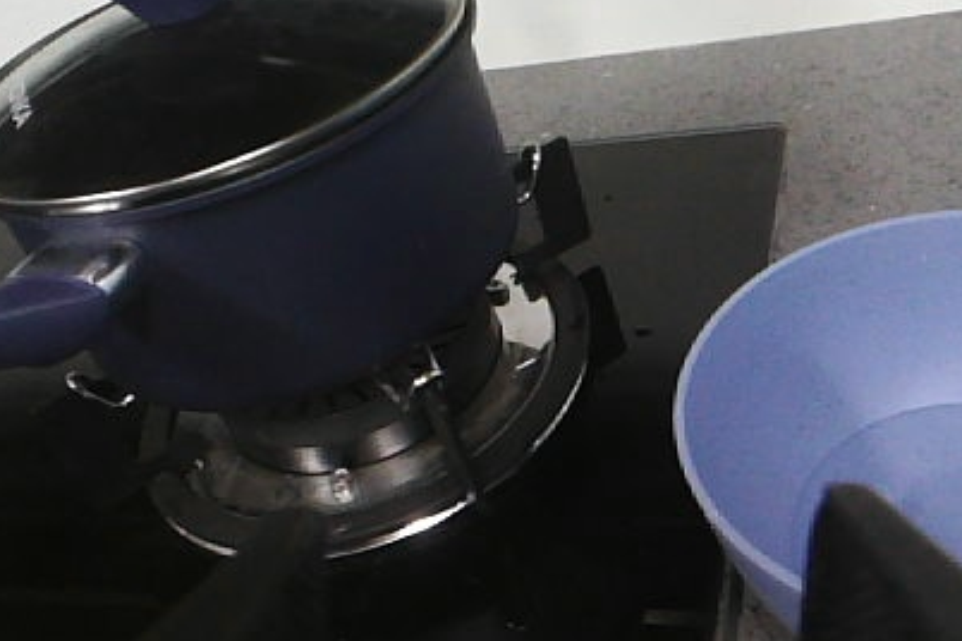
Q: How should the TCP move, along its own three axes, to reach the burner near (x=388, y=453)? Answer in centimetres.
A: left 6.0; down 13.5; forward 26.1
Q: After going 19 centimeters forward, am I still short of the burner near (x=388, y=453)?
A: Yes
